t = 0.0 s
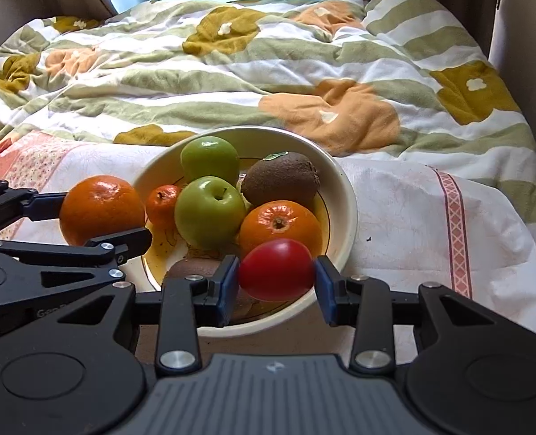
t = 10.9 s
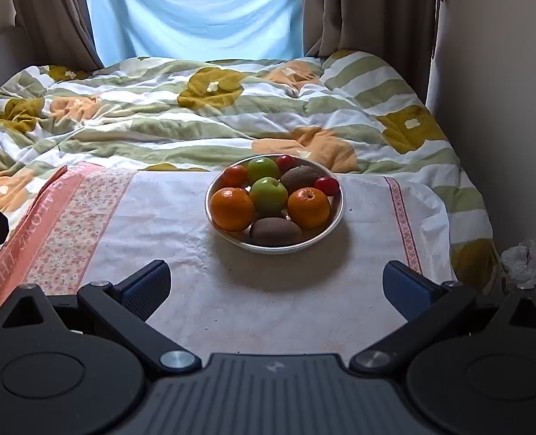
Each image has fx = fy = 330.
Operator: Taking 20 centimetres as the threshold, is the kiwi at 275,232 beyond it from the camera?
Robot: yes
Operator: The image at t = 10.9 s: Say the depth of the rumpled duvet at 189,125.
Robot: about 100.0 centimetres
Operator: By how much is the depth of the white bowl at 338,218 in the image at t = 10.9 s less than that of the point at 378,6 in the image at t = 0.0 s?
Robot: 43.5 centimetres
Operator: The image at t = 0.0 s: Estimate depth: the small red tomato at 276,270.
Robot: about 13.2 centimetres
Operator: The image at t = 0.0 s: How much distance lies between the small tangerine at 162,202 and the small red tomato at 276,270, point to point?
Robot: about 16.6 centimetres
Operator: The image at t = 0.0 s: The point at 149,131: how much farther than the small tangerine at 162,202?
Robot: about 40.8 centimetres
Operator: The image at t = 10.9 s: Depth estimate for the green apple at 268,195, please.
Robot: about 45.3 centimetres
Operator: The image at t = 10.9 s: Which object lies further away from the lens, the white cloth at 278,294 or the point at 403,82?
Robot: the point at 403,82
